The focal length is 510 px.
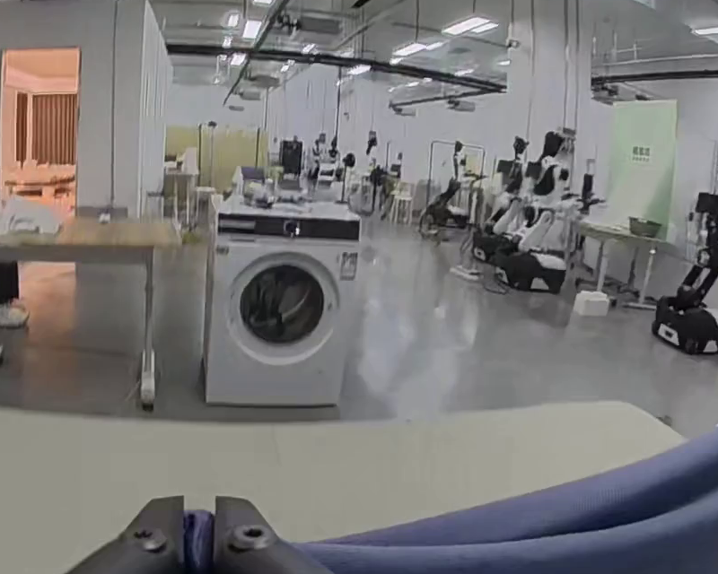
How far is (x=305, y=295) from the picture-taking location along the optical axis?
2.238 meters

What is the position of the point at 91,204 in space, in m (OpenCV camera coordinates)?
(-3.505, -1.134, 6.023)

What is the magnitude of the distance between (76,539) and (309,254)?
1.549 metres

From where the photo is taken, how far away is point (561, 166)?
4.814m

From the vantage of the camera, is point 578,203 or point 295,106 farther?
point 295,106

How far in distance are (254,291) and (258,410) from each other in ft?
1.697

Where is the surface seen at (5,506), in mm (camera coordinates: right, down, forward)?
(-493, 336, 571)

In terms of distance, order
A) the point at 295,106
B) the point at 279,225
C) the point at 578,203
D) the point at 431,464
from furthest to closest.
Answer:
the point at 295,106
the point at 578,203
the point at 279,225
the point at 431,464

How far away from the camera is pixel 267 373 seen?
2.106 meters

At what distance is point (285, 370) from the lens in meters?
2.127

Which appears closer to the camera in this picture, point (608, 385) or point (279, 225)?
point (279, 225)

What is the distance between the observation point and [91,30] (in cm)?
542.3

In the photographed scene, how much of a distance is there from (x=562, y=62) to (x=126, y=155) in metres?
6.290

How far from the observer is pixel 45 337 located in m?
2.446

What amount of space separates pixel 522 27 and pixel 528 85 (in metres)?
0.885

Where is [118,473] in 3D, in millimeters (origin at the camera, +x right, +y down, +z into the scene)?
(-376, 313, 726)

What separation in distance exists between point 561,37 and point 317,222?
6560 mm

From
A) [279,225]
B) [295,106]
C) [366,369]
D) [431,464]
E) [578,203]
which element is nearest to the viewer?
[431,464]

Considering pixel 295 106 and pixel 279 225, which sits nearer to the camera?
pixel 279 225

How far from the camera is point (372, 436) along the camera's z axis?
99.7 cm

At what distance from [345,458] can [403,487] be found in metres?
0.123

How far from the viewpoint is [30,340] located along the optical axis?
2357 millimetres

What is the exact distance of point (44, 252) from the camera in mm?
1638
